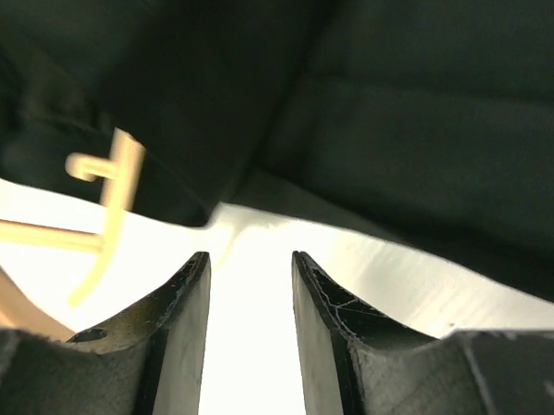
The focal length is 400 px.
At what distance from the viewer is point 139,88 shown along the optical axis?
0.129 metres

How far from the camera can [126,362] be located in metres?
0.049

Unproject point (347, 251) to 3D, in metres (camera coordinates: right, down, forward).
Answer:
(0.037, 0.023, 0.218)

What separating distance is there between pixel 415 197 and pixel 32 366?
187mm

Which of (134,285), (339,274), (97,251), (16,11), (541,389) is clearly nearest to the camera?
(541,389)

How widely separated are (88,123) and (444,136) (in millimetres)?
187

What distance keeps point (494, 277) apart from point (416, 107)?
0.089 m

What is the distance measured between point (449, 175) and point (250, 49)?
108 mm

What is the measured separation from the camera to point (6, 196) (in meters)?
0.286

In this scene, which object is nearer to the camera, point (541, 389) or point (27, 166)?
point (541, 389)

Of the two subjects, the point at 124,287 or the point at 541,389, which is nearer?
the point at 541,389

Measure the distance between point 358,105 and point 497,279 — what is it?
10.8 cm

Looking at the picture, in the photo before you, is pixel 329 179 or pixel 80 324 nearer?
pixel 329 179

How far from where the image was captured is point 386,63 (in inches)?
8.12

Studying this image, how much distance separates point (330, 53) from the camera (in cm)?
21.4

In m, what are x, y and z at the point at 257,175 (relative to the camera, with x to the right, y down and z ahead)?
(-0.011, -0.018, 0.218)

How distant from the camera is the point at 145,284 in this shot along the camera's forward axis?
0.250 metres

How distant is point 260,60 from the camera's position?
164 millimetres

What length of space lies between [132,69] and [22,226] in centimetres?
7.9

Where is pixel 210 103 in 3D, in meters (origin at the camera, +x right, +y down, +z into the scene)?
(-0.025, -0.039, 0.151)

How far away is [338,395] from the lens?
6.5 cm

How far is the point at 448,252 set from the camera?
197 mm

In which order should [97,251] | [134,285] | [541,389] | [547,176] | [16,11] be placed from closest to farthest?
[541,389]
[16,11]
[97,251]
[547,176]
[134,285]
